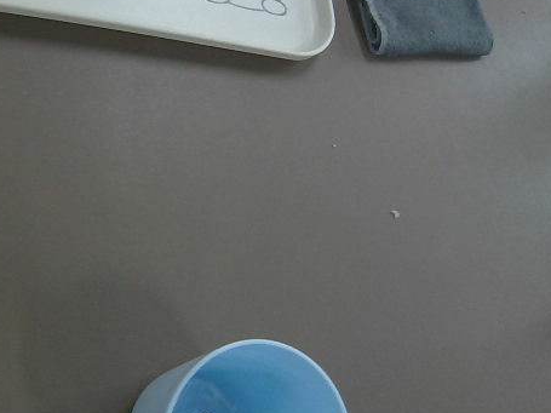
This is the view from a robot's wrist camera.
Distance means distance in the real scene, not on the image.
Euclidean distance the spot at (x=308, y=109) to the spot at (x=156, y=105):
100 millimeters
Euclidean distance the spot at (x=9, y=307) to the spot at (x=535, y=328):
340 millimeters
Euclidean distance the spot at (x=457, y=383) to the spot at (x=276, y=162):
176 millimeters
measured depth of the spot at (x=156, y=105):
308 millimeters
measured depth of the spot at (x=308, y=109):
359 millimeters
